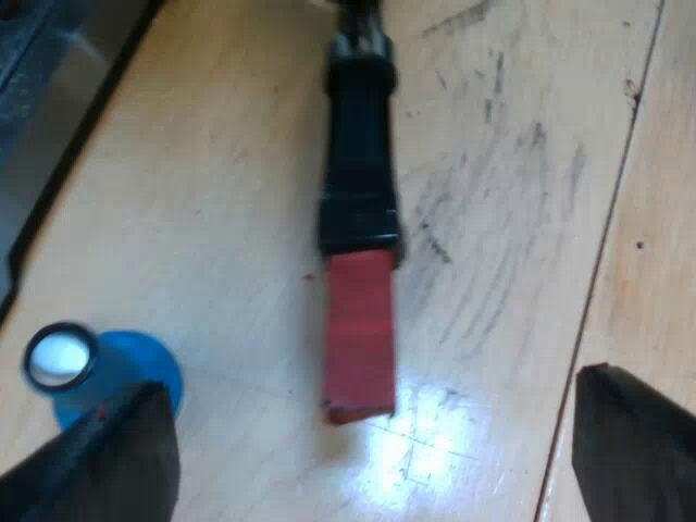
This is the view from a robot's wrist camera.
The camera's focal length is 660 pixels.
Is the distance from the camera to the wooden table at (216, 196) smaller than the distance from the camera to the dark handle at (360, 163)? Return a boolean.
False
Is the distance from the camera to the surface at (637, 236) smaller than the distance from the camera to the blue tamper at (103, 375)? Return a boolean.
False
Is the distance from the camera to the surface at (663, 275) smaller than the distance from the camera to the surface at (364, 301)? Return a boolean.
False
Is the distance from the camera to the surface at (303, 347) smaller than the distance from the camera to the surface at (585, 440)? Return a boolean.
False
